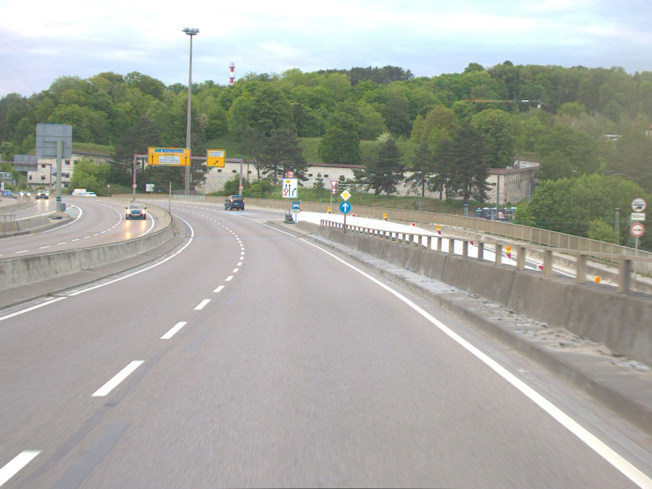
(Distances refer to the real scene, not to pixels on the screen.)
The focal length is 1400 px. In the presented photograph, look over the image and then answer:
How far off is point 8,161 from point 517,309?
2395 inches

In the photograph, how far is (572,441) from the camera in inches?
383

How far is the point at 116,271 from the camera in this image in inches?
1488

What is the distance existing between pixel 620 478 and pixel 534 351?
725 cm

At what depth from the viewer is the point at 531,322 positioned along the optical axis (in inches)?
733

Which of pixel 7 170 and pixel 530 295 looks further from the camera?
pixel 7 170

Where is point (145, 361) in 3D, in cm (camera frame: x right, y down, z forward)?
(-194, 125, 1499)

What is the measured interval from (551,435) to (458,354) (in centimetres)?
612

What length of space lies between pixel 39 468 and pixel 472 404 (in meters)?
4.35

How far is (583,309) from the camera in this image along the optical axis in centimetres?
1673

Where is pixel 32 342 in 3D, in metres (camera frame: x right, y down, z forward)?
(-3.60, 1.20, 17.15)

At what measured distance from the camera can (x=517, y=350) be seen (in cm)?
1655

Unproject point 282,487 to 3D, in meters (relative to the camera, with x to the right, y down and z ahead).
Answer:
(-0.25, 1.39, 8.07)

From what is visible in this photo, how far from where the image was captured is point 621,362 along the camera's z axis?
13.5 m

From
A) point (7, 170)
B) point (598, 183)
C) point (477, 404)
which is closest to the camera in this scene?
point (477, 404)

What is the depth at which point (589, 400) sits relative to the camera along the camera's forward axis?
471 inches

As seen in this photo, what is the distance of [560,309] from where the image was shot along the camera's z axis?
18152 millimetres

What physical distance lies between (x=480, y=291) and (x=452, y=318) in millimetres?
4504

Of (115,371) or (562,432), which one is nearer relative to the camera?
(562,432)

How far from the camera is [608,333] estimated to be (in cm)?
1509

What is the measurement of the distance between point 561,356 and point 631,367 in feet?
3.78

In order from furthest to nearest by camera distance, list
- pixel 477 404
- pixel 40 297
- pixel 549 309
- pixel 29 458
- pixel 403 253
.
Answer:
1. pixel 403 253
2. pixel 40 297
3. pixel 549 309
4. pixel 477 404
5. pixel 29 458

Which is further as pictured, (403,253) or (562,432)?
(403,253)
